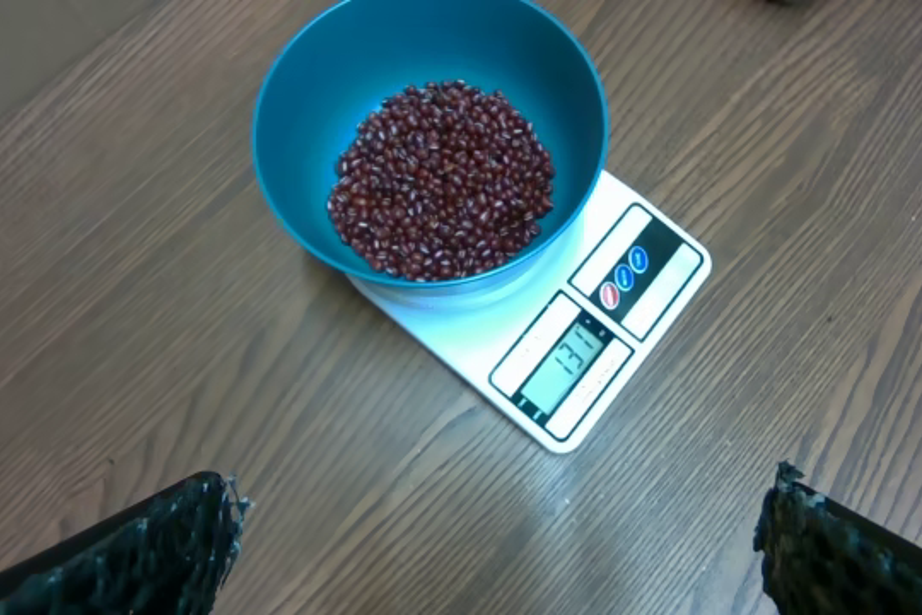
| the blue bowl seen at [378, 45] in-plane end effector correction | 6.9 cm left, 6.9 cm up |
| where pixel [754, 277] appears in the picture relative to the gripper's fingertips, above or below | Above |
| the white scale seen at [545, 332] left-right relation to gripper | Right |
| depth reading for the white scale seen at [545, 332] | 31.2 cm |
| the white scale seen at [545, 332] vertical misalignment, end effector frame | 7.7 cm down |
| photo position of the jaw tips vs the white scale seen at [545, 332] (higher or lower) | Lower |
